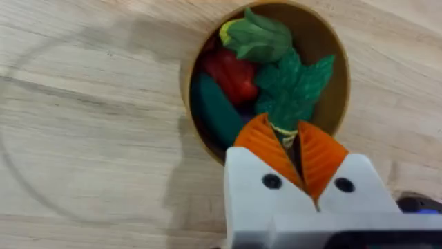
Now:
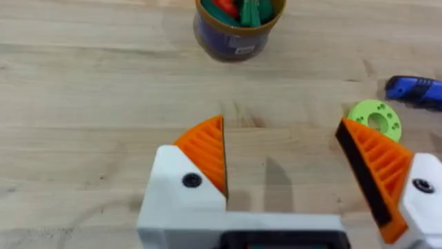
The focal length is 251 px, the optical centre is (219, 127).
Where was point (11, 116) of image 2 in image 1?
out of view
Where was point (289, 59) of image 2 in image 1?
out of view
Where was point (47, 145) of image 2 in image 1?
out of view
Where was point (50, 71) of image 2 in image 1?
out of view
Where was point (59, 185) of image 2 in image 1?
out of view
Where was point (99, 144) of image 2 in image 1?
out of view
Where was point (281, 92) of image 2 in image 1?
out of view
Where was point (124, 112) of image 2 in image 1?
out of view
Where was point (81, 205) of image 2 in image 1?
out of view
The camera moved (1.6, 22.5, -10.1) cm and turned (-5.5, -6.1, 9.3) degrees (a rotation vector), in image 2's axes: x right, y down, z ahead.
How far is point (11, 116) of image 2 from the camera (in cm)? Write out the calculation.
Match in image 1: out of view, so can't triangulate
Depth ≈ 31.5 cm
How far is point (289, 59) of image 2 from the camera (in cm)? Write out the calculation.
Match in image 1: out of view, so can't triangulate
Depth ≈ 38.6 cm
